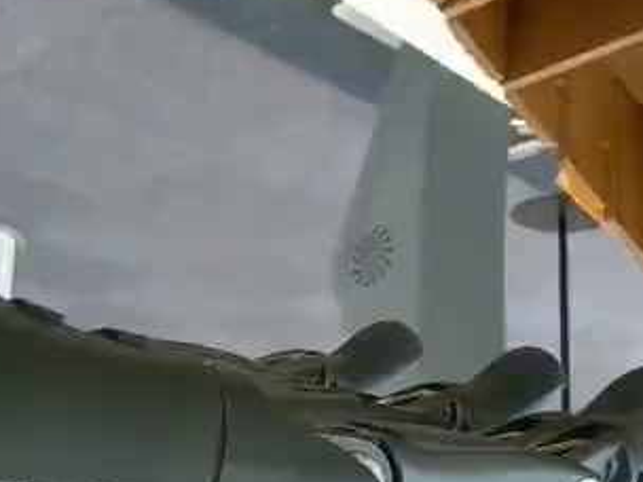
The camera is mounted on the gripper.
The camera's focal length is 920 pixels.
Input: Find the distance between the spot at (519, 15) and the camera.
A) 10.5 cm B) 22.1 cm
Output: B)
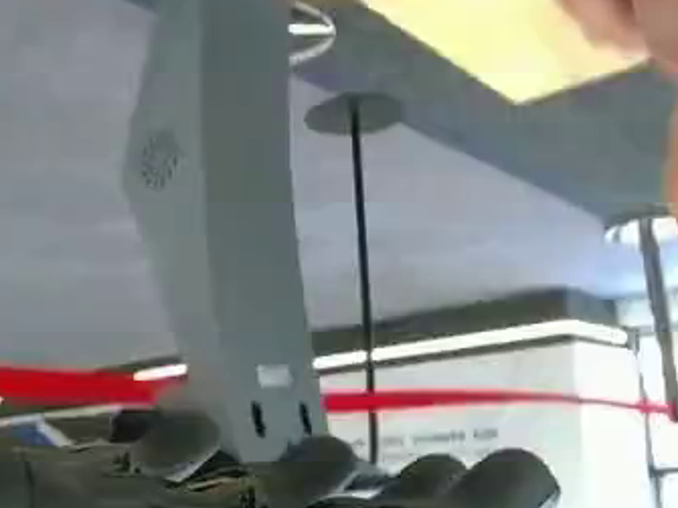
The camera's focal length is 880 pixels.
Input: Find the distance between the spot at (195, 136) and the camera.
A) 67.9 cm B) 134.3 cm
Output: B)
